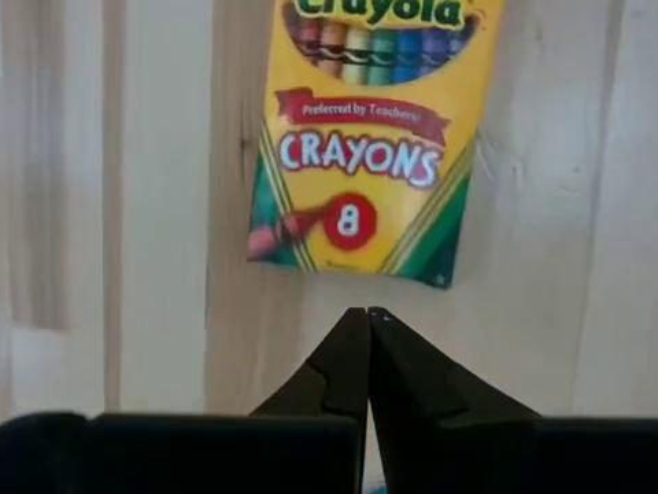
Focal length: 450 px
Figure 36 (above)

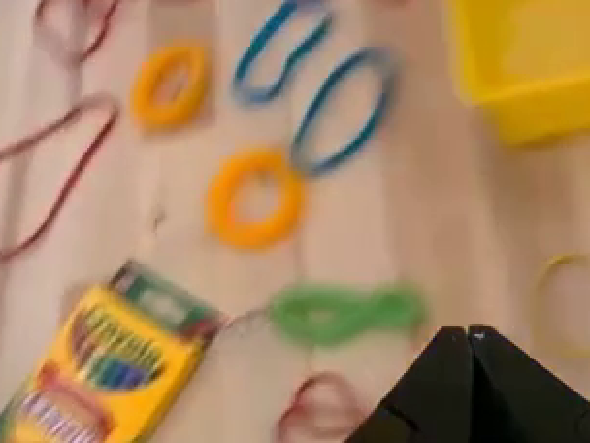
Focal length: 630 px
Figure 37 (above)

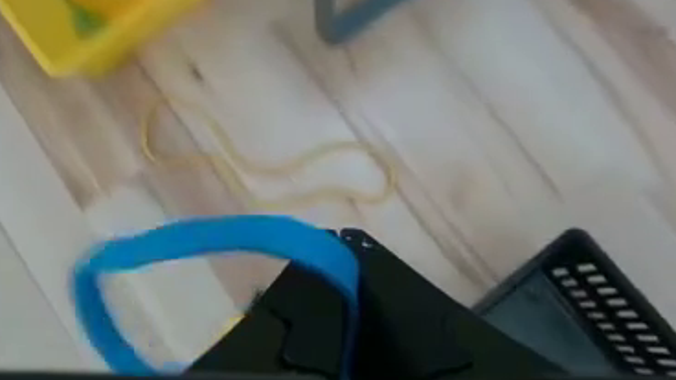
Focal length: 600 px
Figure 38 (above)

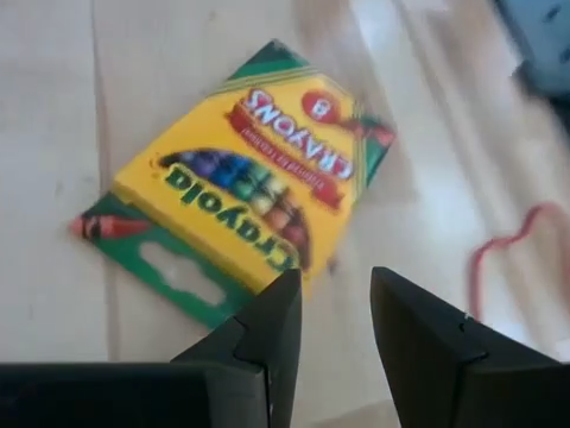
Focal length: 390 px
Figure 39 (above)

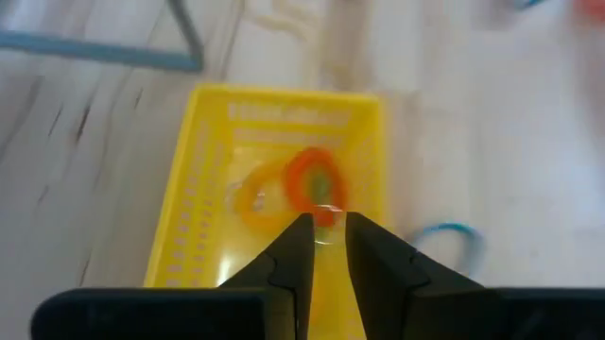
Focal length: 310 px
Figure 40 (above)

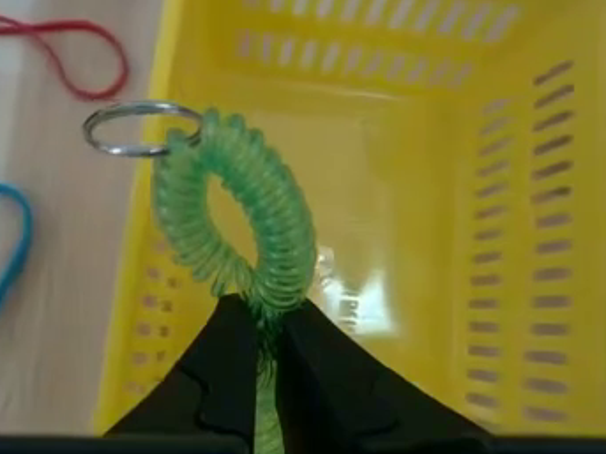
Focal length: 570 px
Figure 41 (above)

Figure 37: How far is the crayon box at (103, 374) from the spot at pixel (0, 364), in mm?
75 mm

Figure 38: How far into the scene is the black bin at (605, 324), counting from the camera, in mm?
327 mm

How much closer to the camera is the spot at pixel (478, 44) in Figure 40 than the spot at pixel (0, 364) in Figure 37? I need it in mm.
75 mm

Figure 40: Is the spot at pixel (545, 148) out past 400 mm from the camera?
no

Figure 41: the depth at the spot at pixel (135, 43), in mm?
193 mm

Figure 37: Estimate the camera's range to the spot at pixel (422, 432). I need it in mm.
64 mm

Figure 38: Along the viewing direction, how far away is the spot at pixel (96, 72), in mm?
336 mm

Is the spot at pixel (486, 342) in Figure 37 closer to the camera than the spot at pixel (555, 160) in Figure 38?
yes

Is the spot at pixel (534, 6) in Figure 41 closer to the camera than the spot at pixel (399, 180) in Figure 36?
no

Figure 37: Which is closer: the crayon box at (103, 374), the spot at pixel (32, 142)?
the crayon box at (103, 374)

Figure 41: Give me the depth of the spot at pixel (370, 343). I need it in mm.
187 mm

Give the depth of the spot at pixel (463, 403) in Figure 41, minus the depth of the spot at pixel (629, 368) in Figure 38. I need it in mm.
-149 mm

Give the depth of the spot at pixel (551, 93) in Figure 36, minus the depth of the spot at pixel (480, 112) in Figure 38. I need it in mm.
-213 mm

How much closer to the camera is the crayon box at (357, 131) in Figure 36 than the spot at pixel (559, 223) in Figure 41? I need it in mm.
22 mm

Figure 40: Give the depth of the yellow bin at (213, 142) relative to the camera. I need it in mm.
198 mm

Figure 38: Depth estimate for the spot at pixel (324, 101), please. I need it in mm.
354 mm

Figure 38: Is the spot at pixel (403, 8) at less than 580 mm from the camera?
yes

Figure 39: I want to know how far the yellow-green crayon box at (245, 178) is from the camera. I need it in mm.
137 mm

